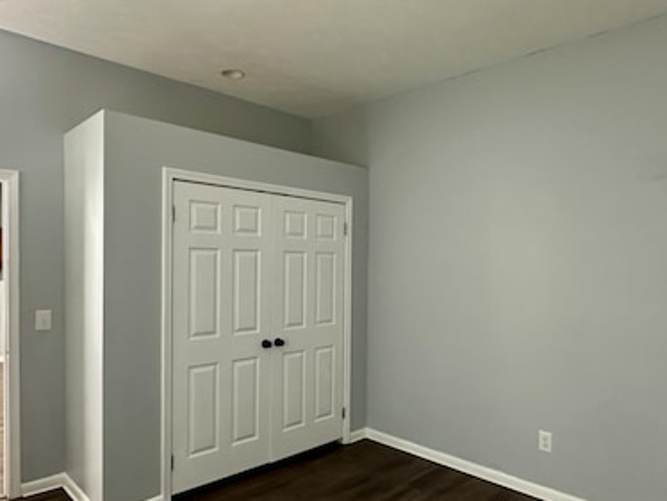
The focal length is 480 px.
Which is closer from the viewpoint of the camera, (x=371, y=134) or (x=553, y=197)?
(x=553, y=197)

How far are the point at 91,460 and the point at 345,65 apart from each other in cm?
302

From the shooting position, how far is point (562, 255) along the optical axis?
2922 millimetres

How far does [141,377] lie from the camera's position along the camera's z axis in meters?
2.90

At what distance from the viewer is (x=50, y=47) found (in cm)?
333

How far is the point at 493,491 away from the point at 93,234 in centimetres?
299

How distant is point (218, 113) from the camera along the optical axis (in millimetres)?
4112

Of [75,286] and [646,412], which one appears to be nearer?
[646,412]

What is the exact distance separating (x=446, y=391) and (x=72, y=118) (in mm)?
3226

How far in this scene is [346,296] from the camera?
13.1 ft

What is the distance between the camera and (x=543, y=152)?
3055 mm

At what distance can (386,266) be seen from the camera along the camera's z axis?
400 centimetres

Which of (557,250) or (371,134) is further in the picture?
(371,134)

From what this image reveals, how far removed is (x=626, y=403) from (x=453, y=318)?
125 cm

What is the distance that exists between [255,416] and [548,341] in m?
2.07

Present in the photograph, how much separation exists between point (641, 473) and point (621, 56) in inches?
94.5

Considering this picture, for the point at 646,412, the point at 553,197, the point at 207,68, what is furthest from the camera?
the point at 207,68

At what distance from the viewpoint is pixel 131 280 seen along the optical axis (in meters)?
2.89

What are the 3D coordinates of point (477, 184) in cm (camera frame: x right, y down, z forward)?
(104, -46, 339)

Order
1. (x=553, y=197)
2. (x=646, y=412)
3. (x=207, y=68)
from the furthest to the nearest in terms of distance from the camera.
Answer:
1. (x=207, y=68)
2. (x=553, y=197)
3. (x=646, y=412)

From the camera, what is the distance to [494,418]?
3175 mm

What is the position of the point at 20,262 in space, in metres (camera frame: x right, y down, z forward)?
(-1.95, 0.10, 3.15)

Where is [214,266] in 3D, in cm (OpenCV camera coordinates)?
(-77, 12, 324)
